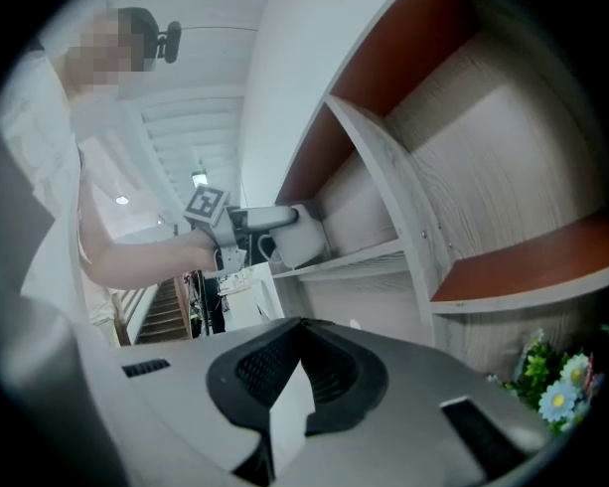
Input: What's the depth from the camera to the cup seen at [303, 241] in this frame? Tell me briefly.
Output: Roughly 246 mm.
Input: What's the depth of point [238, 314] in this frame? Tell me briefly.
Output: Roughly 1408 mm.
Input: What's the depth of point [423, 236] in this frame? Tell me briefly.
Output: Roughly 135 mm.
